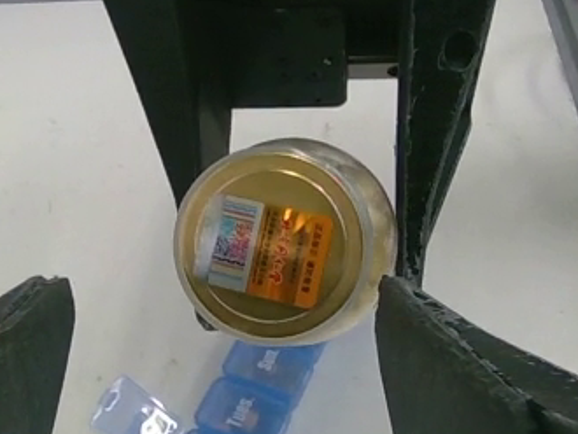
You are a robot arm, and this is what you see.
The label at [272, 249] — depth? The camera is 13.6 cm from the label at [272, 249].
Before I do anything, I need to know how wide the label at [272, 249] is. 2.2 cm, roughly.
